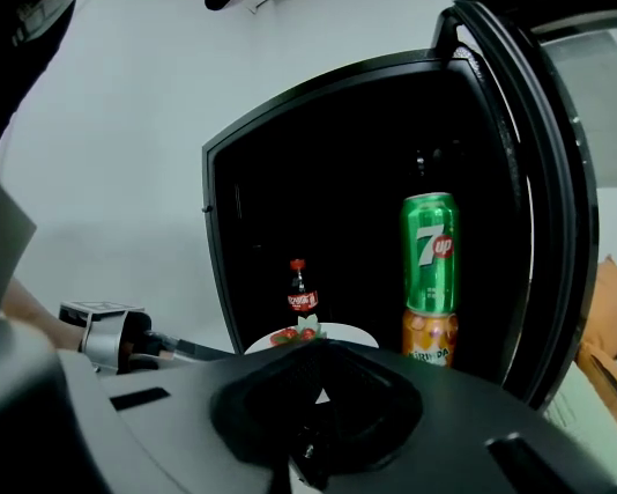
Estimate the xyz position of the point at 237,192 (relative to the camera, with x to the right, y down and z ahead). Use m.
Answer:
(-0.105, -0.080, 0.247)

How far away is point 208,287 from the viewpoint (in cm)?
54.1

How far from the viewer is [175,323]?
44.1 centimetres

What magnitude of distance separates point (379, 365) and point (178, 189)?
65.9cm

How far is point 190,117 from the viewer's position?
493 mm

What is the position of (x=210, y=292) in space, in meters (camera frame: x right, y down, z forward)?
(-0.332, 0.148, 0.545)

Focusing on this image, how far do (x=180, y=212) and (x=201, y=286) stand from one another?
0.799 ft

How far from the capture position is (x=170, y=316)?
43.6 cm

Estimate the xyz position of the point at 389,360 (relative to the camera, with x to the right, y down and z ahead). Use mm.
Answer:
(38, 54, 68)

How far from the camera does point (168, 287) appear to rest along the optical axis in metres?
0.445

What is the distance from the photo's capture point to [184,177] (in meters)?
0.498

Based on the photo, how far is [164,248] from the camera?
0.449 m

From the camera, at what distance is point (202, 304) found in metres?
0.518

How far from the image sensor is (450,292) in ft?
0.461

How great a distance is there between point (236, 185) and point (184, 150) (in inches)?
18.08
